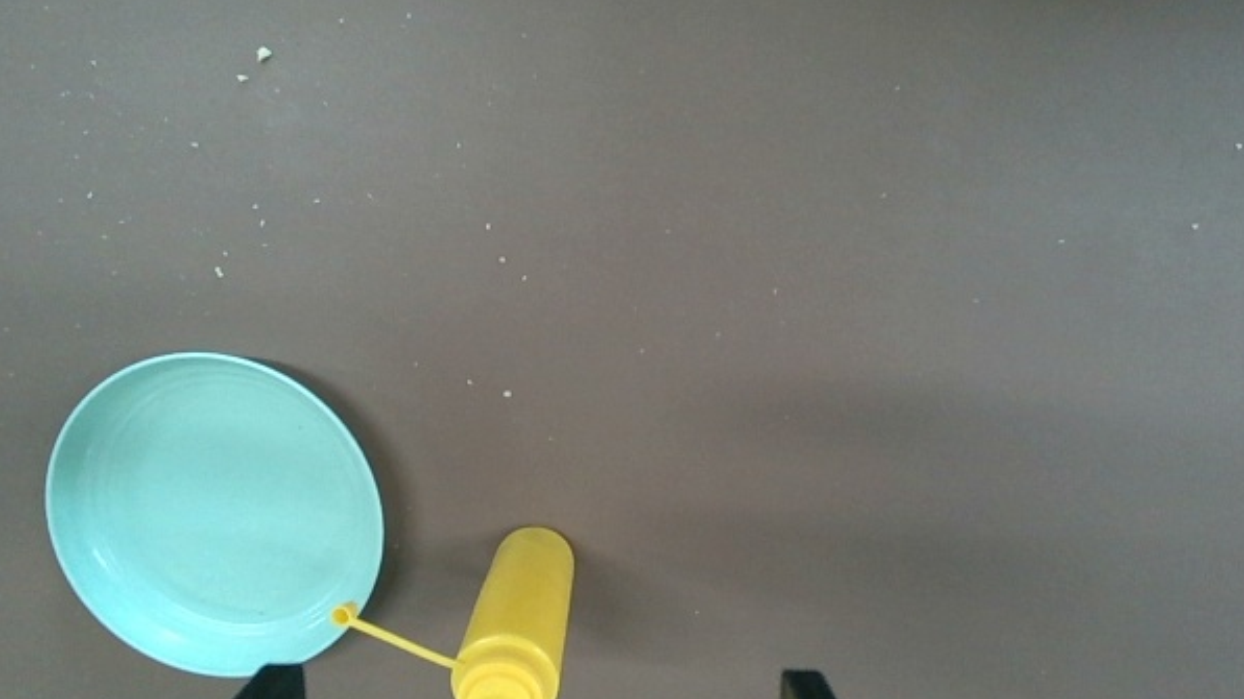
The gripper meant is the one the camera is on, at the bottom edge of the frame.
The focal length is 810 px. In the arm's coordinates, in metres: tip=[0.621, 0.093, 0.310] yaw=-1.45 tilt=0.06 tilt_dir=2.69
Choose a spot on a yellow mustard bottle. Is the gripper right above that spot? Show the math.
Yellow mustard bottle: at (508, 662)
Spot straight below the gripper: (599, 405)
Gap right in the image ~ -0.036 m
Gap up in the image ~ -0.086 m
Image right, in the arm's axes = (cos(yaw), sin(yaw)) = (cos(-1.45), sin(-1.45)) = (0.121, -0.993)
Image up, in the arm's axes = (-sin(yaw), cos(yaw)) = (0.993, 0.121)
Move = gap right * image right + gap up * image up = -0.036 * (0.121, -0.993) + (-0.086) * (0.993, 0.121) = (-0.090, 0.025) m
New position = tip + move = (0.621, 0.093) + (-0.090, 0.025) = (0.531, 0.118) m
Length of the move = sqrt((-0.090)**2 + 0.025**2) = 0.093 m
Lined up (within 0.02 m)? 0.093 >= 0.02, so no
